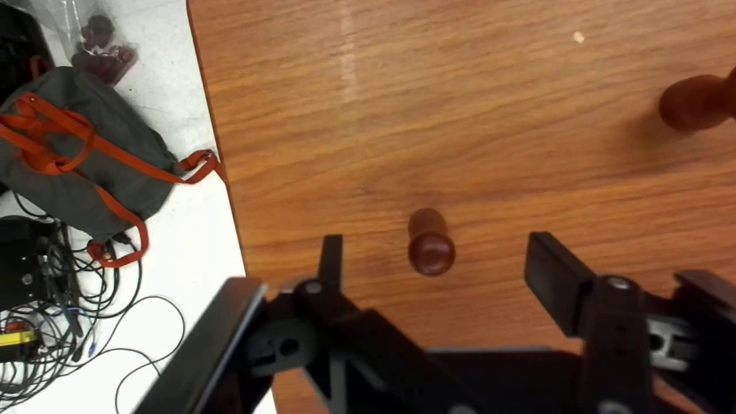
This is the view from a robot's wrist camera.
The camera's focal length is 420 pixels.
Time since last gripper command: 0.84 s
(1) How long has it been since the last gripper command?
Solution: It has been 0.84 s since the last gripper command.
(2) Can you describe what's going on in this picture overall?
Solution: A dark two-fingered gripper reaches in over a wood-grain tabletop, with a small reddish-brown peg-like piece standing between its fingers. Another reddish-brown object is at the right edge. To the left, on a white surface, are a bag, a clear plastic bag with dark red items inside, and a tangle of black cables.
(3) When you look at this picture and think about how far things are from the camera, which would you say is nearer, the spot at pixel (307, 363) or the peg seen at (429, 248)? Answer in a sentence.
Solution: When the spot at pixel (307, 363) and the peg seen at (429, 248) are compared by distance to the camera, the closer is the spot at pixel (307, 363).
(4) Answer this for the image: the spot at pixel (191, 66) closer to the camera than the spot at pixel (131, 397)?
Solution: yes
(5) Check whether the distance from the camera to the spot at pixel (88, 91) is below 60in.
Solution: yes
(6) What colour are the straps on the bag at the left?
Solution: The straps are a bright orange-red.
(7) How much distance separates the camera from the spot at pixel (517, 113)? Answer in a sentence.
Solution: Along the camera's viewing axis, the spot at pixel (517, 113) is 8.3in out.
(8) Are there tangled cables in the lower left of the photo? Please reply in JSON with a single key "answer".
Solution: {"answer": "yes"}
